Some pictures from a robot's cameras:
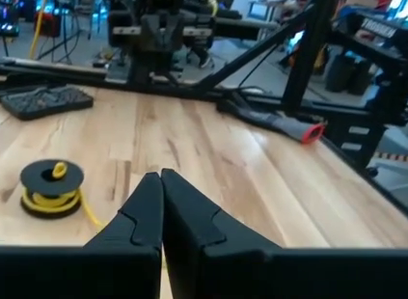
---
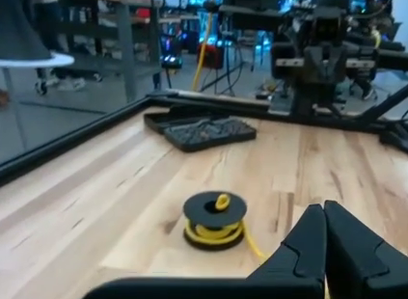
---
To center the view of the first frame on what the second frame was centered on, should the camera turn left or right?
Left.
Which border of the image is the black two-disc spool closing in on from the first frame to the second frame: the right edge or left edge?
Right edge.
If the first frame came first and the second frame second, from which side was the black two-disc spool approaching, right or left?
Left.
